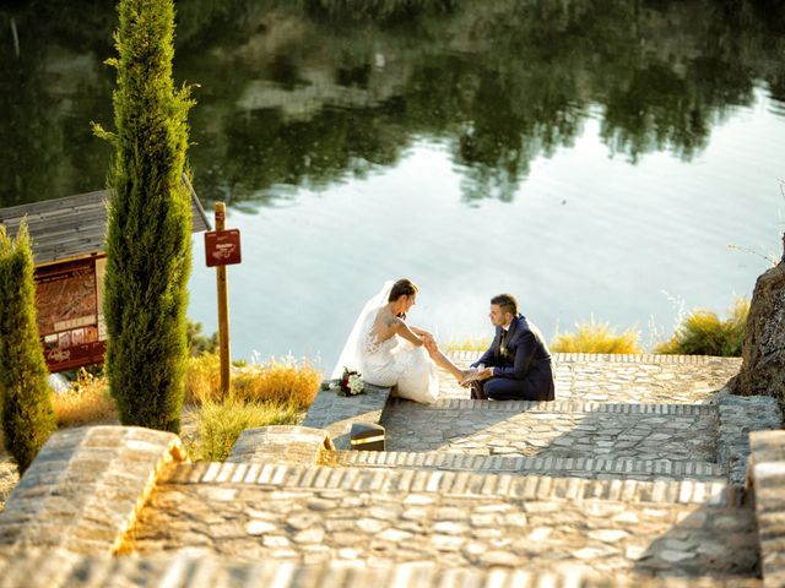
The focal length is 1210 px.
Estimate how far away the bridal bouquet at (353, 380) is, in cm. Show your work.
Edges: (348, 368), (348, 396)
True size ≈ 27.0 cm
Apparent size = 396 - 368 = 28 px
Depth = focal length · true size / apparent size = 1210 · 27.0 / 28 = 1166.8 cm
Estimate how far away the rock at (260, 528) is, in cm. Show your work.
Edges: (245, 526), (275, 529)
True size ≈ 14.4 cm
Apparent size = √((275 - 245)² + (529 - 526)²) = 30 px
Depth = focal length · true size / apparent size = 1210 · 14.4 / 30 = 580.8 cm
